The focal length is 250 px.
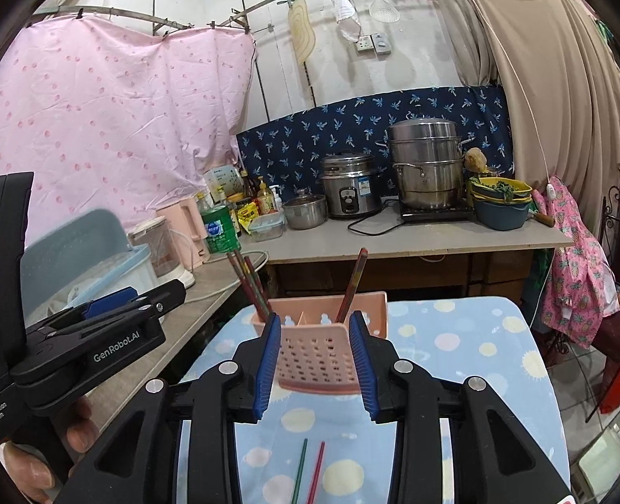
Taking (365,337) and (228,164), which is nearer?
(365,337)

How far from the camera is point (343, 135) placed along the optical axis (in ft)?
3.667

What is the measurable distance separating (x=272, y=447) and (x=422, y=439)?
0.335 m

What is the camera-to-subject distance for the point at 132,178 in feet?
2.269

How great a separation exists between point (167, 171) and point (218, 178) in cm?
35.3

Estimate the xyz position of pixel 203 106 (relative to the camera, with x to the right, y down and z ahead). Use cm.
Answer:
(-51.6, -70.2, 98.1)

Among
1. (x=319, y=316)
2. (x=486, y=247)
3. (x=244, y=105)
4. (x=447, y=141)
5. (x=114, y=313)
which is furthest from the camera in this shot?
(x=244, y=105)

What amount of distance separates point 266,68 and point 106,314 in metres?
1.531

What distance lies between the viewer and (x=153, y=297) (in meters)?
0.131

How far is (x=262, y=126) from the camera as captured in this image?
1.214m

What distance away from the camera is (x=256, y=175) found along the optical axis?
4.454 feet

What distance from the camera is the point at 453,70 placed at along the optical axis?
0.876 metres

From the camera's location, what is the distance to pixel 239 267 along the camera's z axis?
36.3 cm

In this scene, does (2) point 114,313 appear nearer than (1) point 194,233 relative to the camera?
Yes

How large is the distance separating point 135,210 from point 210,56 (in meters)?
0.859

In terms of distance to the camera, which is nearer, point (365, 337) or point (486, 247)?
point (365, 337)

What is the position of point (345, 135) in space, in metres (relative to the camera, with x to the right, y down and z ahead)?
(0.169, -0.563, 1.115)

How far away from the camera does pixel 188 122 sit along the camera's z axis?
0.964 metres

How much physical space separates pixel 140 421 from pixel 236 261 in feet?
1.055

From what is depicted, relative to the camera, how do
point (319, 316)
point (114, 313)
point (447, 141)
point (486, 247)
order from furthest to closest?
point (447, 141) → point (486, 247) → point (319, 316) → point (114, 313)

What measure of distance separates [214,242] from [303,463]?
801mm

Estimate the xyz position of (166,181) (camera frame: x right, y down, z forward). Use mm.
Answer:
(-570, -282, 854)

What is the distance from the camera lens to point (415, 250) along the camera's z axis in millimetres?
666
